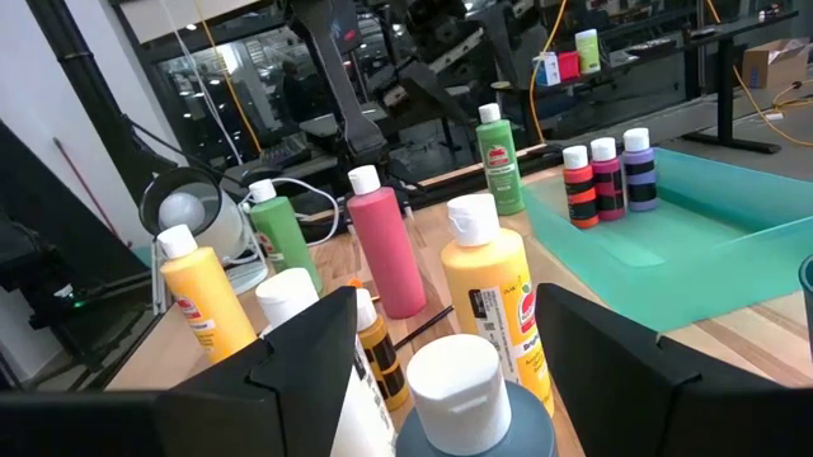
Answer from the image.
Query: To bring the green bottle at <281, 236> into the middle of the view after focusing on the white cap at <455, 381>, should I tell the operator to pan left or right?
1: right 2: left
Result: 2: left
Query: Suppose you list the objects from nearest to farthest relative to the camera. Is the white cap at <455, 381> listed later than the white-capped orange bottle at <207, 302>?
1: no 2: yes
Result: 1: no
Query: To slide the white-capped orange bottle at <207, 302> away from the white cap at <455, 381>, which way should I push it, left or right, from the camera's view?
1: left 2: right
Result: 1: left
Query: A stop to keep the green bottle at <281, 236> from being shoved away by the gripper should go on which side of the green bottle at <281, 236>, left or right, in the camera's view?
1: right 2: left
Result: 2: left
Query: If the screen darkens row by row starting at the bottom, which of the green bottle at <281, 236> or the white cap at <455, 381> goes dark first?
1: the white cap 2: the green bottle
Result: 1: the white cap
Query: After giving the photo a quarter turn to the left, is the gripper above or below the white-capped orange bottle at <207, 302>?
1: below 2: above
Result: 2: above
